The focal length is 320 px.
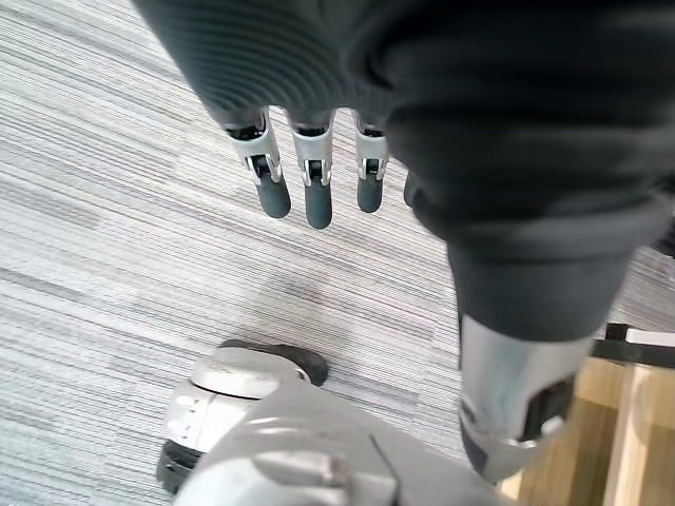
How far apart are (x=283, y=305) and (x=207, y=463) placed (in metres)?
0.448

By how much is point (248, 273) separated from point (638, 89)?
555 millimetres

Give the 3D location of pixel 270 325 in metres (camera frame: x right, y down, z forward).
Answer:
(-0.132, 0.109, 0.553)

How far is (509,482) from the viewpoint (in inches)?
19.90

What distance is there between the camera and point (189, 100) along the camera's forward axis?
560 mm

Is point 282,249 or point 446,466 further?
point 282,249

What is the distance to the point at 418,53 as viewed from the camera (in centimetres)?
4.8

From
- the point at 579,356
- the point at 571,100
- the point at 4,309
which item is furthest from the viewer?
the point at 4,309

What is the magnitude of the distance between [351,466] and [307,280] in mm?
476

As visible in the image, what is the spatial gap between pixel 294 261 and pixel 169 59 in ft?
1.368

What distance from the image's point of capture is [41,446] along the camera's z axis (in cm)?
46.6

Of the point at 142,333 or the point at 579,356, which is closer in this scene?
the point at 579,356

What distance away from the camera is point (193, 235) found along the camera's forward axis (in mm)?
541

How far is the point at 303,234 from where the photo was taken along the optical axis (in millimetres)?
581

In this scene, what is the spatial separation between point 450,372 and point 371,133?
57.8 centimetres

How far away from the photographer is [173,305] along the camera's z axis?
52.4 centimetres

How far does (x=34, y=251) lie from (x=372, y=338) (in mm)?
562

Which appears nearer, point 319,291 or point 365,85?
point 365,85

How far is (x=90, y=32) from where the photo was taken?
535mm

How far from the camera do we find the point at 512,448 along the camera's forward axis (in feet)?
0.243

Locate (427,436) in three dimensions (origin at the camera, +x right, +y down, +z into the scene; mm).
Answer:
(151, 324, 593)

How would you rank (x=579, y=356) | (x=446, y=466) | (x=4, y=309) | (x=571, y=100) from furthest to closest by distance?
(x=4, y=309) > (x=446, y=466) > (x=579, y=356) > (x=571, y=100)

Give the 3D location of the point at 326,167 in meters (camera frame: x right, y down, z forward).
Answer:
(-0.010, -0.048, 0.160)
